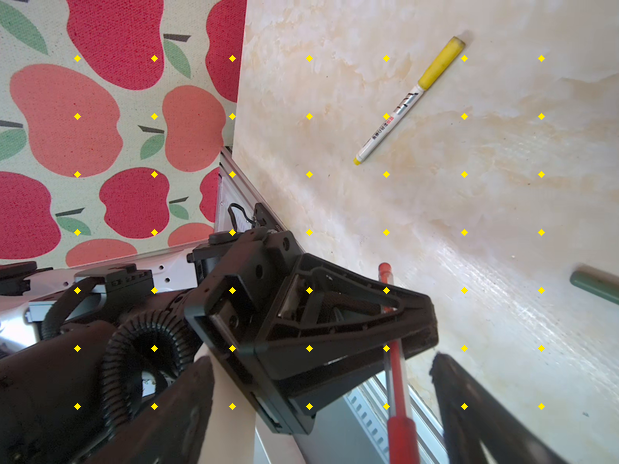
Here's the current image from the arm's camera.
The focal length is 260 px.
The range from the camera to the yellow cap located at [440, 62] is 20.6cm.
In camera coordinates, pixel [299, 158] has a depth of 40.1cm.
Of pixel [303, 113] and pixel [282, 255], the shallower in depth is pixel [282, 255].
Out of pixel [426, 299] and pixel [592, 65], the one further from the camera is pixel [592, 65].
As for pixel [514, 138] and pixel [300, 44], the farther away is pixel [300, 44].
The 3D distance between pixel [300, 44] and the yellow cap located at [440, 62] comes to 22.4cm.
